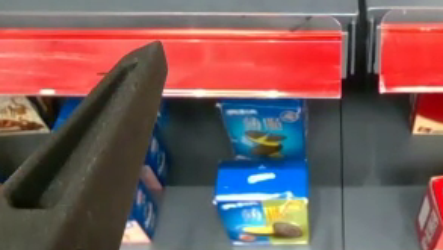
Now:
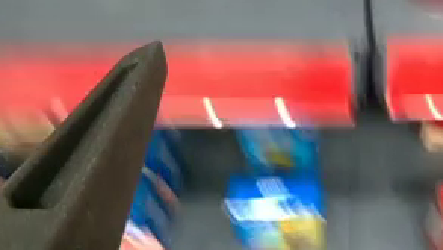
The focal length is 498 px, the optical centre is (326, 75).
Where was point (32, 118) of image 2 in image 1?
[5, 94]
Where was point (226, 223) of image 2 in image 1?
[211, 209]
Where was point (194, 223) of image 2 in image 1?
[176, 207]
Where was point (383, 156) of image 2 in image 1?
[371, 141]
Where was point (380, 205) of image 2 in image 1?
[368, 189]
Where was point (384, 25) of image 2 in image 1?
out of view
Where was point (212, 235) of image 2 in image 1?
[196, 219]
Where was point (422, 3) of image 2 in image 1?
out of view
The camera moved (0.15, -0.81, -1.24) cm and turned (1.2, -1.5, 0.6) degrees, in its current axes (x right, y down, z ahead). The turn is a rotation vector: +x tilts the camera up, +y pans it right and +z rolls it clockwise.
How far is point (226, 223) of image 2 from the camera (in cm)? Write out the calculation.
In image 1: (211, 209)
Lens distortion: small
With the camera's turn undone = (211, 209) rotated by (-1.2, 1.5, -0.6) degrees = (225, 221)
Shift in y = 221 - 223 = -2 px, too small to triangulate
Depth: about 57.1 cm
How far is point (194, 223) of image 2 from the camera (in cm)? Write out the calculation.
In image 1: (176, 207)
Lens distortion: small
With the camera's turn undone = (176, 207) rotated by (-1.2, 1.5, -0.6) degrees = (191, 219)
Shift in y = 219 - 223 = -4 px, too small to triangulate
Depth: about 57.3 cm
